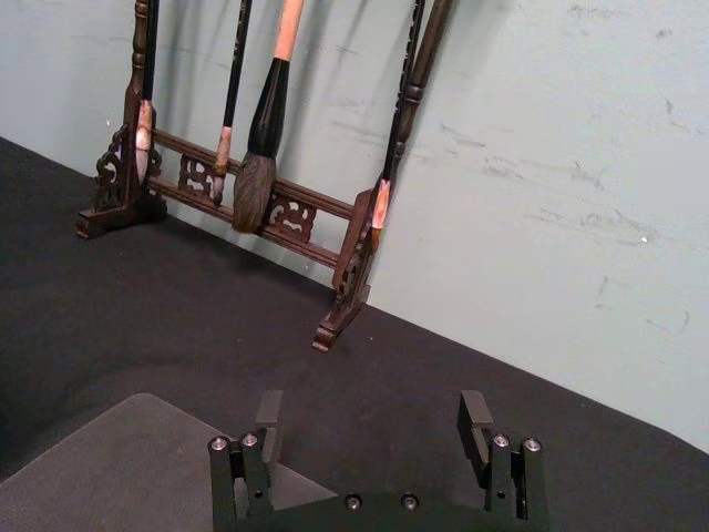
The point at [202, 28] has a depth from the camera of 16 in.
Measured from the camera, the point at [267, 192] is 14 in away.
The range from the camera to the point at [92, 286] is 14 in.
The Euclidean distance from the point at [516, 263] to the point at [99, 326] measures 13 in.
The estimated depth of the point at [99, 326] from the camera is 12 in.
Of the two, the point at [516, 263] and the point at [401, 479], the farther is the point at [516, 263].
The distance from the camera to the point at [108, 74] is 19 in.
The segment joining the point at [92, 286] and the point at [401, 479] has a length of 11 in.
